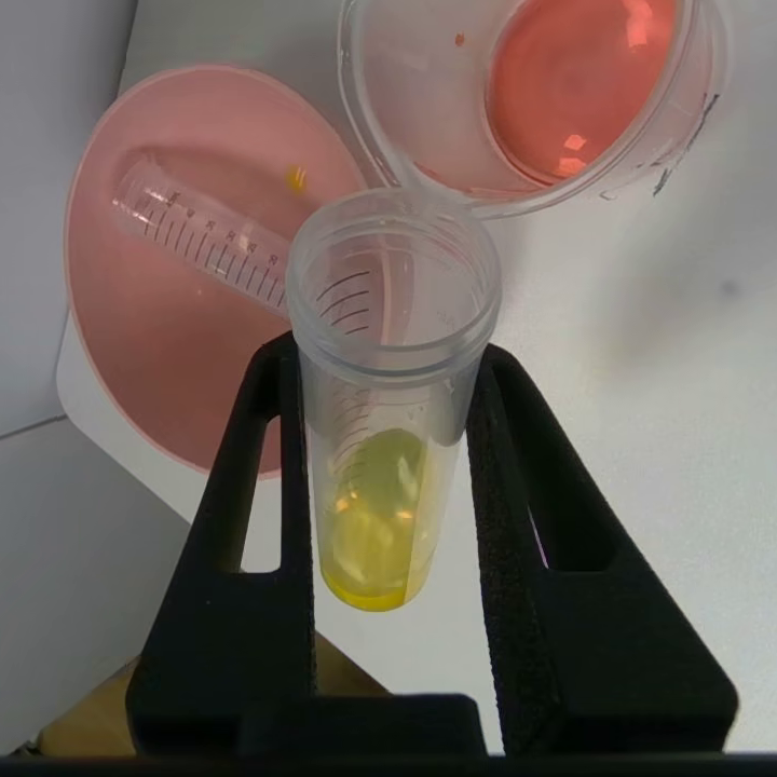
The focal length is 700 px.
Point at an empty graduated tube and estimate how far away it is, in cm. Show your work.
Position in the image: (198, 233)
Edges: (192, 265), (226, 207)
Size in the image = √((226 - 192)² + (265 - 207)²) = 67 px
Real size ≈ 2.7 cm
Distance = focal length × real size / size in the image = 700 × 2.7 / 67 = 28.2 cm
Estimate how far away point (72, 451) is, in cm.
49.1
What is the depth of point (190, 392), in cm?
30.5
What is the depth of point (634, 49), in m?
0.229
